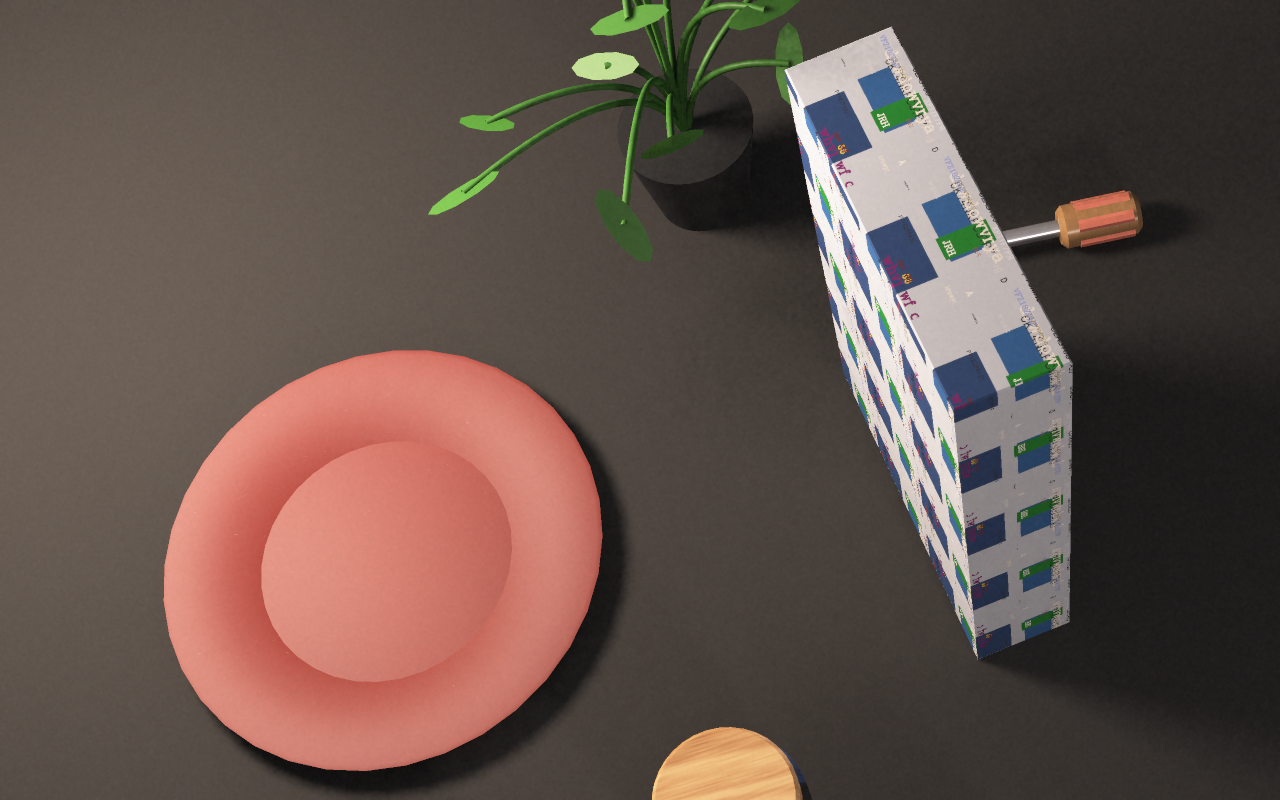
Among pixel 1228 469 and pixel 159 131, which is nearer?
pixel 1228 469

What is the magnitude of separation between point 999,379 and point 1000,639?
0.286 m

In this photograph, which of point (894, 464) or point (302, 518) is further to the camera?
point (302, 518)

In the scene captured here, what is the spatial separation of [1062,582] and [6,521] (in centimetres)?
62.9

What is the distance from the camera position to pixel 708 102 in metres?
1.236

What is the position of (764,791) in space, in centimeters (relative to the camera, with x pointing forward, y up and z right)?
(100.2, -18.5, 5.9)

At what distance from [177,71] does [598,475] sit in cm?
43.0

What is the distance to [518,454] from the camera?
1.225 m

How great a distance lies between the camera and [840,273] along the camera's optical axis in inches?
41.42

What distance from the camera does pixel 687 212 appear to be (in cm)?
125.5

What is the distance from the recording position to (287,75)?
1.392m

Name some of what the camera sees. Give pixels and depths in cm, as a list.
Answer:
- plate (382, 560): 121.7 cm
- box (940, 340): 88.2 cm

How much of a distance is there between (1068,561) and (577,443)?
301mm

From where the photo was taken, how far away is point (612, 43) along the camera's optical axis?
1.358m

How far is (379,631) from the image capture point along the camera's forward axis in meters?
1.197

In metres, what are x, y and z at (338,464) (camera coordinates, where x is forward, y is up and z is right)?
(1.250, -0.038, -0.178)

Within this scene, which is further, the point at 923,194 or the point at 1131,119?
the point at 1131,119

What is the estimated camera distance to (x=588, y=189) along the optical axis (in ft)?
4.301
